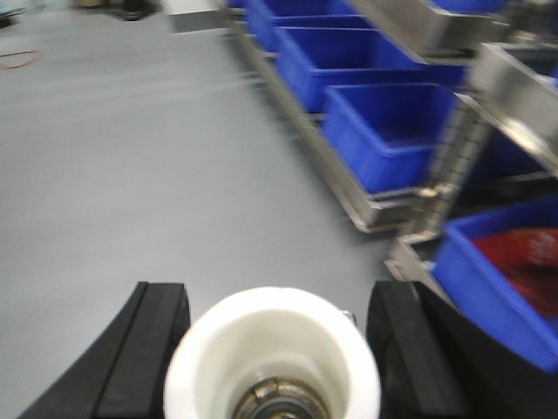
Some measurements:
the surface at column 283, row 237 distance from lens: 1.539 m
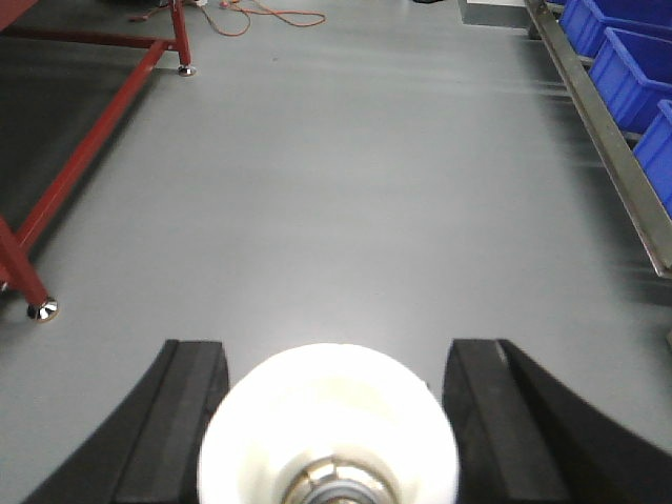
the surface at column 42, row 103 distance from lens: 2.086 m
